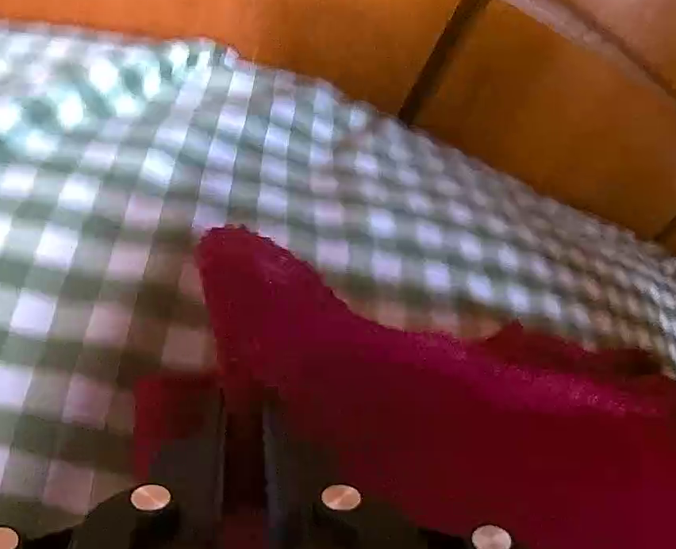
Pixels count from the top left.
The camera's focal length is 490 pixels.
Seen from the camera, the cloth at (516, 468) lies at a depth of 16.6 cm.
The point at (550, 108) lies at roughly 40.3 cm from the camera.
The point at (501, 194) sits 34.8 cm from the camera.
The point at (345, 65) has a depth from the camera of 36.6 cm.
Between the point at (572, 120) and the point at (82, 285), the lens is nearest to the point at (82, 285).
